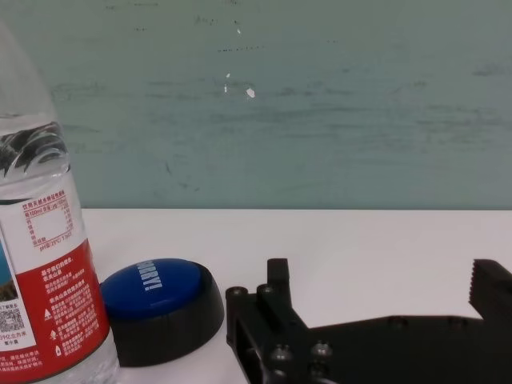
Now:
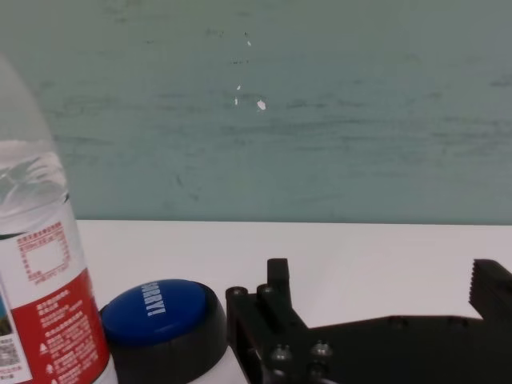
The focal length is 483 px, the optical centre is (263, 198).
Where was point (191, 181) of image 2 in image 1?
[180, 169]
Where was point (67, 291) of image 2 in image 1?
[70, 259]
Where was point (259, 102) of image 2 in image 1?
[248, 90]
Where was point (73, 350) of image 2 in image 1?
[75, 318]
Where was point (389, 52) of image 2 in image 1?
[375, 41]
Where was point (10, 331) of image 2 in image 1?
[15, 296]
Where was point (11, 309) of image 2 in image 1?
[16, 274]
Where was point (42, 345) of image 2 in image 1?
[46, 311]
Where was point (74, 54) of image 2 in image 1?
[63, 43]
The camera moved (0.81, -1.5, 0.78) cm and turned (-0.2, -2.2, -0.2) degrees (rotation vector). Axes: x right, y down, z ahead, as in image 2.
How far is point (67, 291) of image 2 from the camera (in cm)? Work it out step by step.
Match in image 1: (70, 259)
Lens distortion: small
With the camera's turn undone = (70, 259) rotated by (0.2, 2.2, 0.2) degrees = (91, 256)
Disparity in y = 256 − 291 = -35 px
Pixels from centre = 256 − 198 = 58 px
Depth = (focal length × move down − pixels from centre × move ahead) / disparity = (483 × (-1.5) − 58 × 0.78) / (-35) = (-724.5 − 45.24) / (-35) = -769.74 / (-35) = 22.0 cm
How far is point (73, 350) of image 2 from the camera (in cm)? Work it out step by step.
Match in image 1: (75, 318)
Lens distortion: small
With the camera's turn undone = (75, 318) rotated by (0.2, 2.2, 0.2) degrees = (96, 314)
Disparity in y = 314 − 350 = -36 px
Pixels from centre = 314 − 198 = 116 px
Depth = (focal length × move down − pixels from centre × move ahead) / disparity = (483 × (-1.5) − 116 × 0.78) / (-36) = (-724.5 − 90.48) / (-36) = -814.98 / (-36) = 22.6 cm
